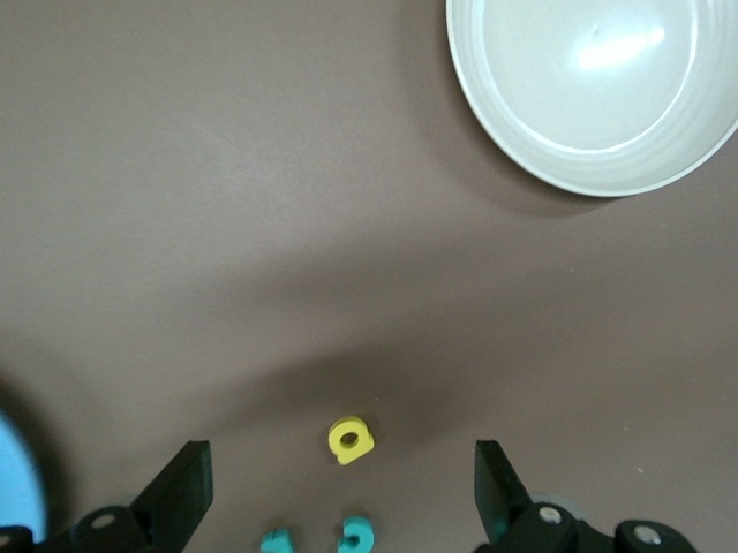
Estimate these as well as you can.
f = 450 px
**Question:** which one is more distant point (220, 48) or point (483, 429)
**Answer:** point (483, 429)

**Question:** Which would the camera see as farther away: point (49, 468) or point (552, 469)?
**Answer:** point (552, 469)

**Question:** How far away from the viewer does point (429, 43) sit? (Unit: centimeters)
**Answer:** 26.0 cm

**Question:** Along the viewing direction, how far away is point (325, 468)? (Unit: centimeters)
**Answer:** 28.1 cm

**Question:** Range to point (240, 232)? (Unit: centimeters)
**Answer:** 25.6 cm

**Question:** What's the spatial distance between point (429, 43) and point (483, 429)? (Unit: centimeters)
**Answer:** 24.3 cm

